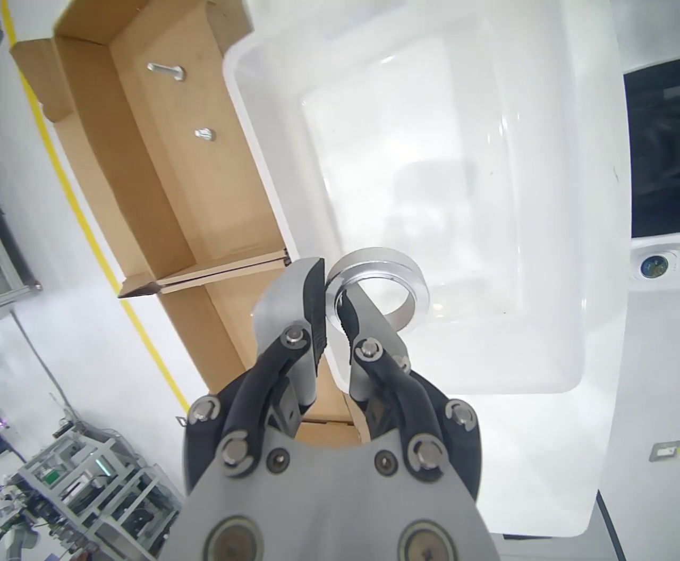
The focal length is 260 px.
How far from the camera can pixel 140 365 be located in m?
1.93

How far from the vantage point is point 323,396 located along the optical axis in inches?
15.61

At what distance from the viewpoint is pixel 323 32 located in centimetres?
18.2

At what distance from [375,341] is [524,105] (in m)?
0.24

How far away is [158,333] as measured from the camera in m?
1.70

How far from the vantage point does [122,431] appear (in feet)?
8.61

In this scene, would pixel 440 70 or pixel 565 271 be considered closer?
pixel 440 70

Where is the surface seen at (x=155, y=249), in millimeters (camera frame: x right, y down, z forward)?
(-242, -48, 341)

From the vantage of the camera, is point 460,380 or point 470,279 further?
point 460,380

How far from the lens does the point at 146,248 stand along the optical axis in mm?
332

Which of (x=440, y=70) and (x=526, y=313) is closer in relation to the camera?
(x=440, y=70)

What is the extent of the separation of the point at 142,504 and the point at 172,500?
0.48 meters

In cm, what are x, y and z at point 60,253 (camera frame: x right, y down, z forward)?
(-196.9, -22.4, 171.6)

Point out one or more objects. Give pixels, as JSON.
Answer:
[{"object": "clear bin", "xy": [576, 298]}]

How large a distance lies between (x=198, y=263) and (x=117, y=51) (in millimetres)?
288

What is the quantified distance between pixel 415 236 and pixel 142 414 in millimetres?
3022

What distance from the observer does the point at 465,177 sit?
0.751 ft

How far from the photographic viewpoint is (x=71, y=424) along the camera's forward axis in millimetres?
3009
